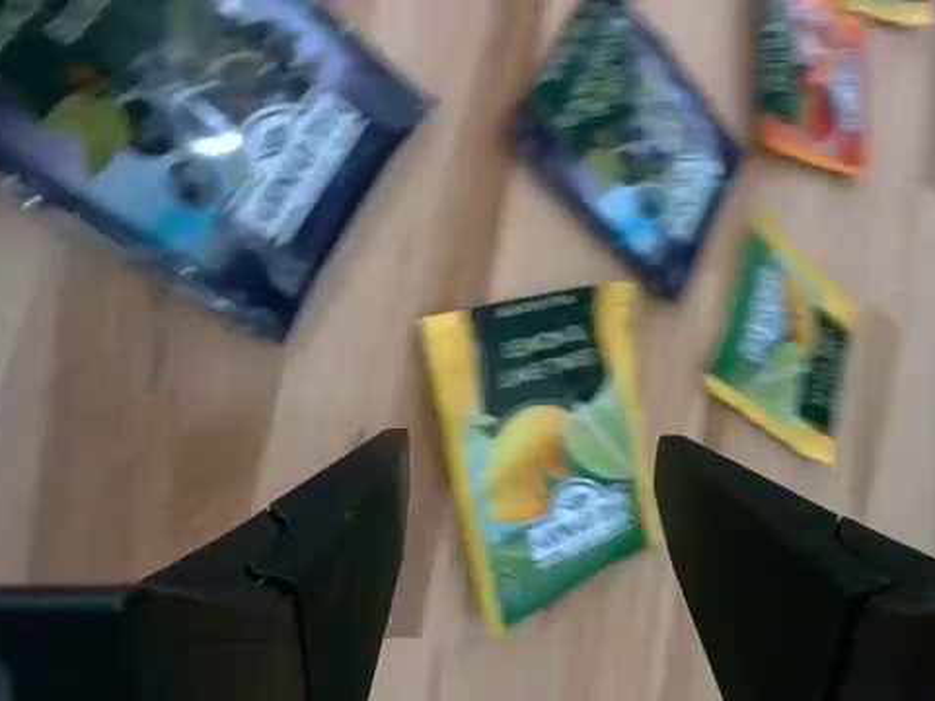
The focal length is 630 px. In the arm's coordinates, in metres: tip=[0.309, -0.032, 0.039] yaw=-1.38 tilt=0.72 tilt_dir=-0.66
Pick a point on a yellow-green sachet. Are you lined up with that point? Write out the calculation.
Yellow-green sachet: pixel (532, 458)
Spot straight below the gripper: (441, 455)
Gap right in the picture ≈ 0.027 m
Gap up in the picture ≈ -0.001 m
Picture right, in the arm's axes = (cos(yaw), sin(yaw)) = (cos(-1.38), sin(-1.38)) = (0.190, -0.982)
Picture up, in the arm's axes = (-sin(yaw), cos(yaw)) = (0.982, 0.190)
Move = gap right × picture right + gap up × picture up = 0.027 × (0.190, -0.982) + (-0.001) × (0.982, 0.190) = (0.004, -0.027) m
New position = tip + move = (0.309, -0.032) + (0.004, -0.027) = (0.313, -0.059) m
Distance to move = √(0.004² + (-0.027)²) = 0.027 m
Lined up (within 0.02 m)? 0.027 ≥ 0.02, so no
